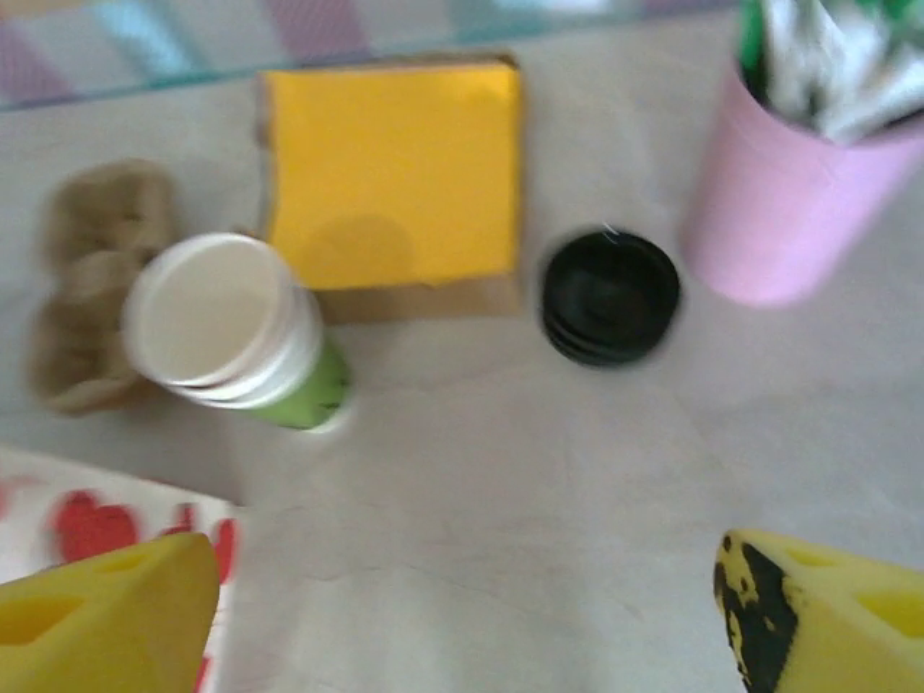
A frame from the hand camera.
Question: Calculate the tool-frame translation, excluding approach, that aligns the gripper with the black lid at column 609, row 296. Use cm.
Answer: right by 9.8 centimeters, down by 6.0 centimeters

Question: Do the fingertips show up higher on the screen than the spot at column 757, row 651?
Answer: yes

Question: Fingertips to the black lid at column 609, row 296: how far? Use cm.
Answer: about 30.1 centimeters

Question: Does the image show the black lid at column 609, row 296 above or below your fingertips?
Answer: above

